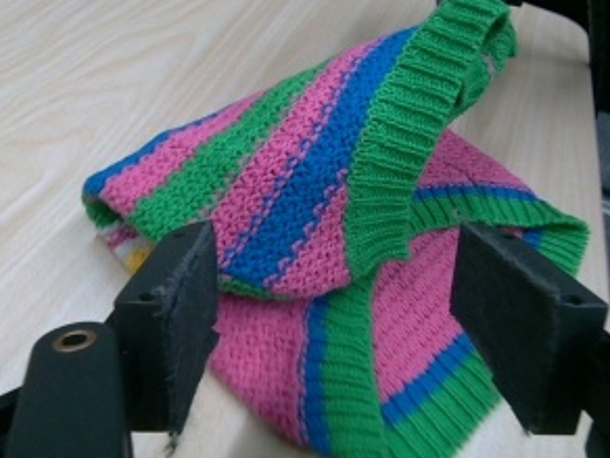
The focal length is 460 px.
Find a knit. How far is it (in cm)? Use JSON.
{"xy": [331, 178], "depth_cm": 13.7}
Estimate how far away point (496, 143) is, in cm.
24.0
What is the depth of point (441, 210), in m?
0.195
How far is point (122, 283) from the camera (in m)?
0.154
